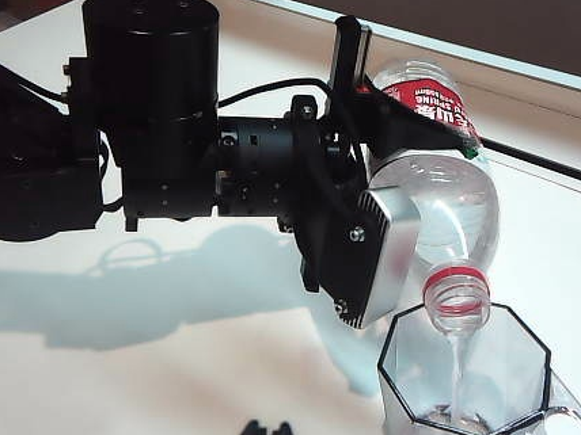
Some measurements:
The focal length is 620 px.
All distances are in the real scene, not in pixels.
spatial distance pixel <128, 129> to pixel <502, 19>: 48.0 cm
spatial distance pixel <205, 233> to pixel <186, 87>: 24.8 cm
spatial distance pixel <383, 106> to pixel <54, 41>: 65.7 cm
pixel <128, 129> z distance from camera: 30.7 cm
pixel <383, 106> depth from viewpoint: 32.8 cm
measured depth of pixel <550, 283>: 45.2 cm
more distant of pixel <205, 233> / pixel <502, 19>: pixel <502, 19>
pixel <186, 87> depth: 29.7 cm
